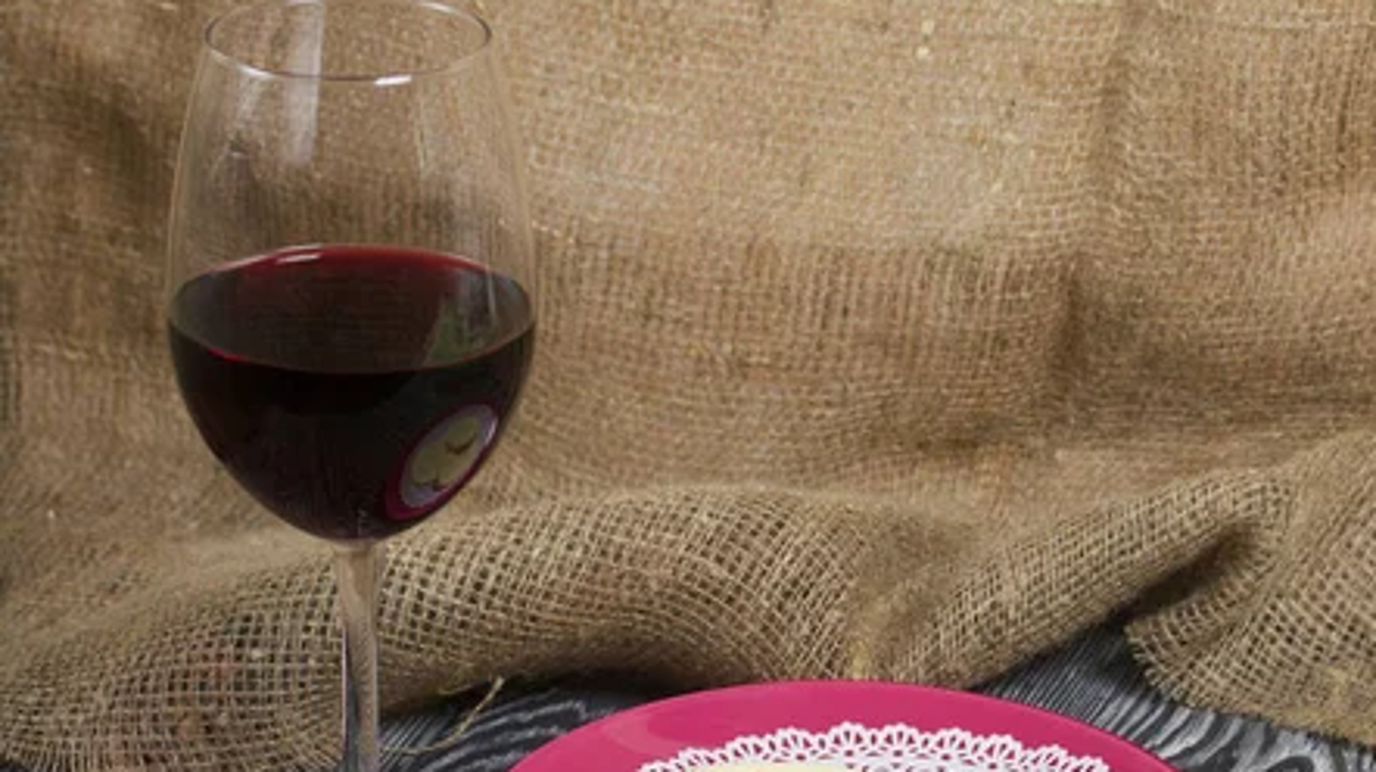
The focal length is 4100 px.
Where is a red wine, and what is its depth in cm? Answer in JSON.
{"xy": [350, 378], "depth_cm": 90.0}
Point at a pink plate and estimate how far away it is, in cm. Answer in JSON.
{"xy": [891, 739], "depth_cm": 103.5}
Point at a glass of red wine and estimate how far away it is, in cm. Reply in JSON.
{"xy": [347, 381], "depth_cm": 90.0}
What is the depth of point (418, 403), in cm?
91.2
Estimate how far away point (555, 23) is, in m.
1.211
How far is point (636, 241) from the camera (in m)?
1.222
